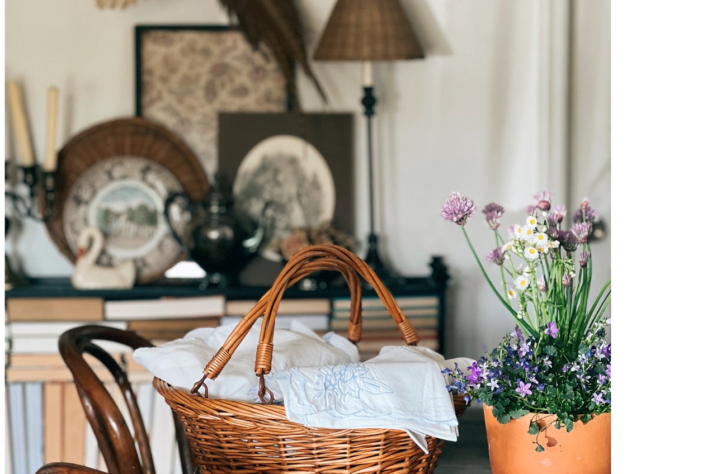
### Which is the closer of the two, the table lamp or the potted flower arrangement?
the potted flower arrangement

